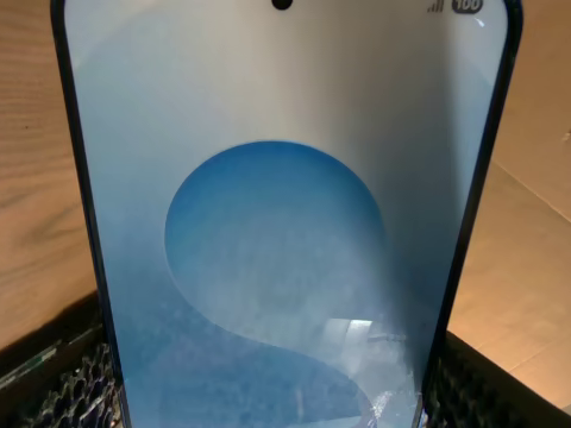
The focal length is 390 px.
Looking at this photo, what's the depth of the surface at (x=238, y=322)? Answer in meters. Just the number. 0.083
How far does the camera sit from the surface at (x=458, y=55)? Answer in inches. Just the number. 2.5
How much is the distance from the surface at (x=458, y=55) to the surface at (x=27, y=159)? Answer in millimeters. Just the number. 207
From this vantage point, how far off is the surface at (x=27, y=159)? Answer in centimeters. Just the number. 19.4
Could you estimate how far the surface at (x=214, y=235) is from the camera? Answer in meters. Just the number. 0.077
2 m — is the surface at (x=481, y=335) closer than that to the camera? Yes
